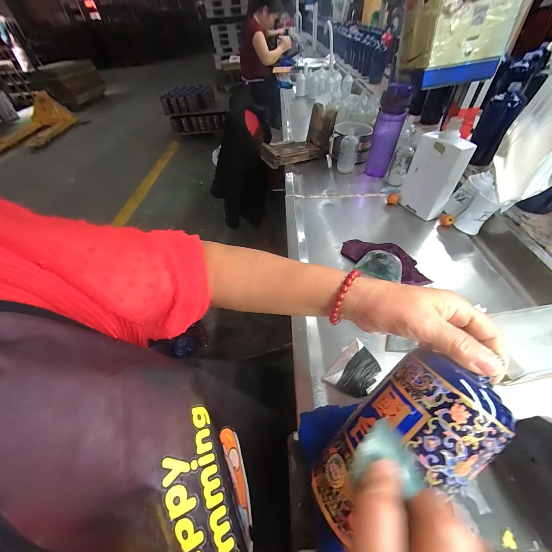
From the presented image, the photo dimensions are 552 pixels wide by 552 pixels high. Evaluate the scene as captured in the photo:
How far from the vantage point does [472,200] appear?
0.579 m

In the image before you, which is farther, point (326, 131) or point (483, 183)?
point (326, 131)

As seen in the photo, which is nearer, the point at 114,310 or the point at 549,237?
the point at 114,310

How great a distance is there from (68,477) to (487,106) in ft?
3.472

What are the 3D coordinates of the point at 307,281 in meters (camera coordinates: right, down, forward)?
(0.032, 0.006, 0.250)

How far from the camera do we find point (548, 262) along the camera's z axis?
45.3 cm

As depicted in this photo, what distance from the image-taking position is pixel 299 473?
0.902ft

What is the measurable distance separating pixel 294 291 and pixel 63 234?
0.684 ft

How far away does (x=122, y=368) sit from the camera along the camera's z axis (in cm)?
18.4

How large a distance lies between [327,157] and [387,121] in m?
0.227

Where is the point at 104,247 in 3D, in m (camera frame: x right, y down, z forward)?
(-0.152, -0.025, 0.216)

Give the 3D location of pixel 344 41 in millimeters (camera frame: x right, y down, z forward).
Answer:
(589, -2027, 2102)

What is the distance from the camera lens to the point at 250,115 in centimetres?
125.4

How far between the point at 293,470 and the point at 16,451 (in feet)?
0.833

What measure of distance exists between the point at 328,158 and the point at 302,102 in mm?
739

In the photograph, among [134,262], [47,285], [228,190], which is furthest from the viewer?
[228,190]

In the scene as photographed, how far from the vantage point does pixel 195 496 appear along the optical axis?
0.183 metres

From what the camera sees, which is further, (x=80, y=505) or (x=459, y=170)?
(x=459, y=170)

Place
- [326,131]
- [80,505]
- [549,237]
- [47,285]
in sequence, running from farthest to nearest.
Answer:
[326,131]
[549,237]
[47,285]
[80,505]

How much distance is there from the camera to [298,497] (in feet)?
0.865

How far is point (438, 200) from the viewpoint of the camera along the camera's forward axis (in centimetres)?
58.0

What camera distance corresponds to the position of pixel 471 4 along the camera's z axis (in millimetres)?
384

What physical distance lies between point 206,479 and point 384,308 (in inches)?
7.98
